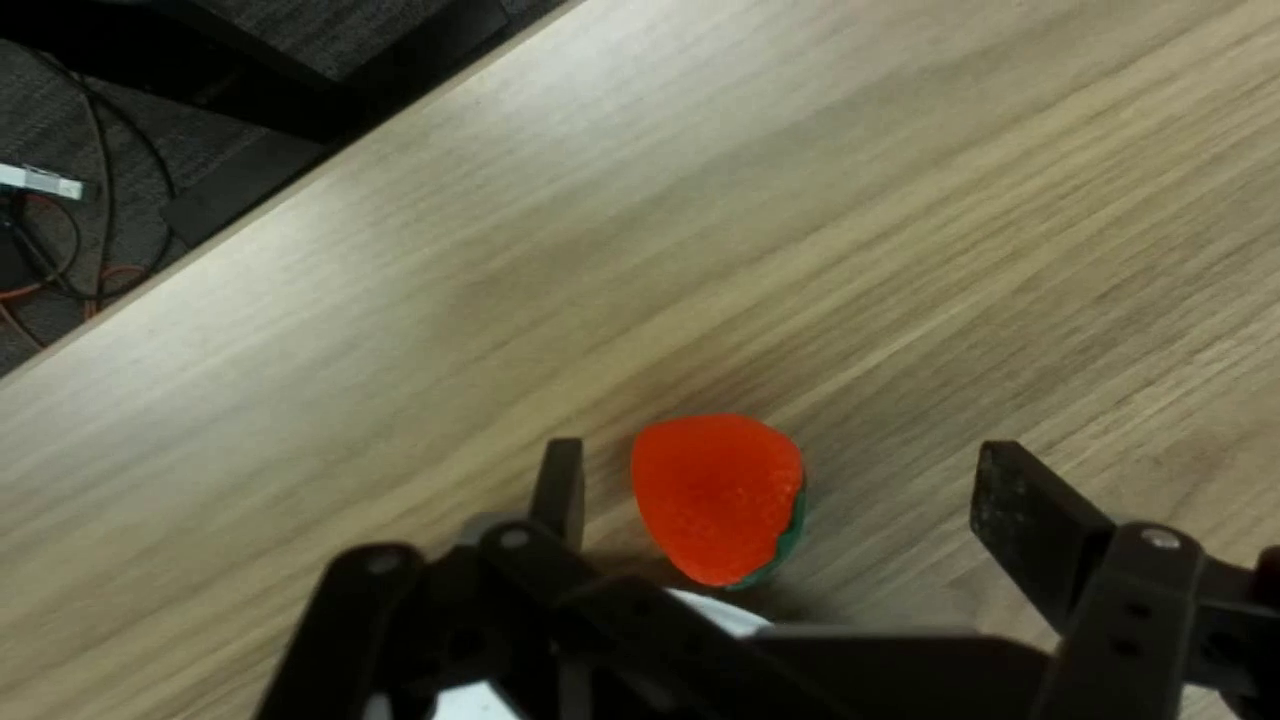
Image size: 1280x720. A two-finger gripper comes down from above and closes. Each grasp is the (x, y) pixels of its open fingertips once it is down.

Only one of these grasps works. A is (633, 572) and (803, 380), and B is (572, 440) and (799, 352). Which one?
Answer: A

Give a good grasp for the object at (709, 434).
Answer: [[609, 529], [821, 422]]

